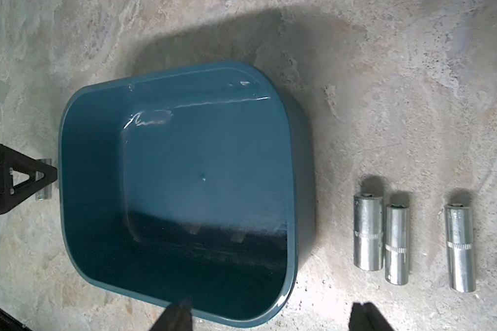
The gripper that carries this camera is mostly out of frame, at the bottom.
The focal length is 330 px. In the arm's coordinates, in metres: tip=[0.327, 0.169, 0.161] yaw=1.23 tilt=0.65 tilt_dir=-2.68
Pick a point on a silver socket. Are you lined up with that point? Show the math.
Silver socket: at (369, 212)
Going straight down, the gripper lands at: (367, 209)
Error right in the picture: about 0.002 m
Error up in the picture: about -0.002 m
Picture right, in the arm's axes = (cos(yaw), sin(yaw)) = (cos(1.23), sin(1.23)) = (0.334, 0.942)
Picture up, in the arm's axes = (-sin(yaw), cos(yaw)) = (-0.942, 0.334)
Move = error right * picture right + error up * picture up = 0.002 * (0.334, 0.942) + (-0.002) * (-0.942, 0.334) = (0.003, 0.001) m
Goal = tip + move = (0.327, 0.169) + (0.003, 0.001) = (0.330, 0.170) m
Length of the move = sqrt(0.003^2 + 0.001^2) = 0.003 m
Lined up (within 0.02 m)? 0.003 < 0.02, so yes
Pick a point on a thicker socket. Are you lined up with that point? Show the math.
Thicker socket: at (458, 214)
Going straight down, the gripper lands at: (367, 209)
Error right in the picture: about 0.052 m
Error up in the picture: about 0.001 m
Picture right, in the arm's axes = (cos(yaw), sin(yaw)) = (cos(1.23), sin(1.23)) = (0.334, 0.942)
Picture up, in the arm's axes = (-sin(yaw), cos(yaw)) = (-0.942, 0.334)
Move = error right * picture right + error up * picture up = 0.052 * (0.334, 0.942) + 0.001 * (-0.942, 0.334) = (0.016, 0.049) m
Goal = tip + move = (0.327, 0.169) + (0.016, 0.049) = (0.343, 0.218) m
Length of the move = sqrt(0.016^2 + 0.049^2) = 0.052 m
Lined up (within 0.02 m)? 0.052 >= 0.02, so no
